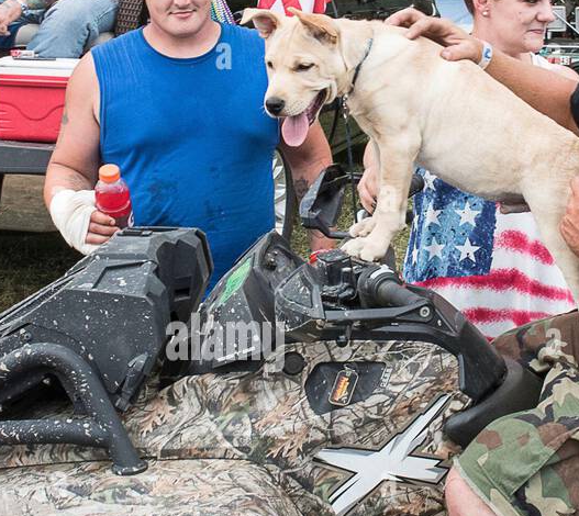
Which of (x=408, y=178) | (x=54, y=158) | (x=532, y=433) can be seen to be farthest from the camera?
(x=54, y=158)

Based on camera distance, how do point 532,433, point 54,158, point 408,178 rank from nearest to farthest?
point 532,433 → point 408,178 → point 54,158

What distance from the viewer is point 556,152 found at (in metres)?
3.44

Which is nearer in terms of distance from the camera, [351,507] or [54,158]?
[351,507]

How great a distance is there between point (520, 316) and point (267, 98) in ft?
3.86

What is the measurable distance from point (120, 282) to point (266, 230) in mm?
1710

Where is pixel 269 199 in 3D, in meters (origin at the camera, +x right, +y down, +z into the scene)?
(-0.07, -0.19, 4.31)

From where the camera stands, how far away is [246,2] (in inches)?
338

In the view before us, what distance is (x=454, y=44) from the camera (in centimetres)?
348

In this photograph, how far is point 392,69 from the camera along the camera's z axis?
11.1 ft

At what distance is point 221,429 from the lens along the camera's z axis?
2629 mm

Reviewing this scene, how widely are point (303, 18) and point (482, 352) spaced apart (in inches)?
40.6

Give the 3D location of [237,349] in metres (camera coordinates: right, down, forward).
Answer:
(-0.10, 0.19, 2.66)

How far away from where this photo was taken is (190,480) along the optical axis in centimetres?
248

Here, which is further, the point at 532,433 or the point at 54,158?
the point at 54,158

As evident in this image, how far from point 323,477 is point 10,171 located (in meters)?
4.33

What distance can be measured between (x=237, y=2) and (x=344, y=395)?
20.5 ft

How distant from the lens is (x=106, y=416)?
100 inches

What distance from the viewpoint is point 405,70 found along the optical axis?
11.1ft

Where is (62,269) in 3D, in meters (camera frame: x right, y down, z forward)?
(-1.47, 0.07, 8.45)

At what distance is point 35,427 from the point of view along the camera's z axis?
254cm

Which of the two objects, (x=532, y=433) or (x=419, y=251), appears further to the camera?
(x=419, y=251)

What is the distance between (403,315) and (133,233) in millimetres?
674
